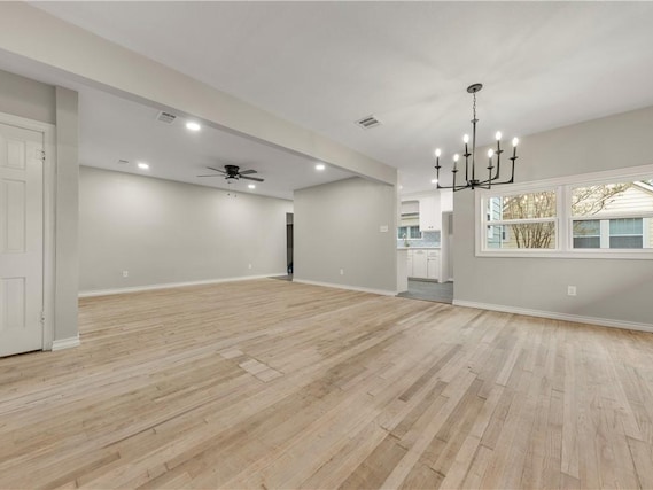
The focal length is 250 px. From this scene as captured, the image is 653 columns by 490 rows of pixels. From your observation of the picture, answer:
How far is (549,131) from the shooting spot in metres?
4.00

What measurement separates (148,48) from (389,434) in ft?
11.4

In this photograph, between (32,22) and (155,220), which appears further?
(155,220)

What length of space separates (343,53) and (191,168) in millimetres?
4347

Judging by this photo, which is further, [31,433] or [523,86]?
[523,86]

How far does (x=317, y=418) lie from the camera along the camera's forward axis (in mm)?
1569

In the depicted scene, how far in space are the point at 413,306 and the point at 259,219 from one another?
18.4 feet

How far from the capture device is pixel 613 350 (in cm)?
277

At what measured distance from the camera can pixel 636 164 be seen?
11.5ft

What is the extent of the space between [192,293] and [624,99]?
24.6ft

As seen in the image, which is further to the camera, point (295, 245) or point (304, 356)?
point (295, 245)

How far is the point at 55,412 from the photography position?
1509 millimetres

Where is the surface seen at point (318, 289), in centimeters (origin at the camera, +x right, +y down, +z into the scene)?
(-24, 108, 612)

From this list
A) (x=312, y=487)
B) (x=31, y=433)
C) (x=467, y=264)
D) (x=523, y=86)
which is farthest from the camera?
(x=467, y=264)

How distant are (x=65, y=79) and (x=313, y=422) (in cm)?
348

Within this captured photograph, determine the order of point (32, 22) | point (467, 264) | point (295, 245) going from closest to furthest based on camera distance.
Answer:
point (32, 22), point (467, 264), point (295, 245)

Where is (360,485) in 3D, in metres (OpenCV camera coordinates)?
(0.14, 1.06, 1.13)

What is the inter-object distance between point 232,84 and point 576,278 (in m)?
5.14

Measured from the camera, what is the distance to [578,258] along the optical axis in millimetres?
3808

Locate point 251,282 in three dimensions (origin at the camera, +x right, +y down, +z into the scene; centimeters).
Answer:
(-218, 108, 711)

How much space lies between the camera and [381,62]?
2.43 m

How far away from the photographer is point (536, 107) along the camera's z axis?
3.32 meters

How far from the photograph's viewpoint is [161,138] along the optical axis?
381cm
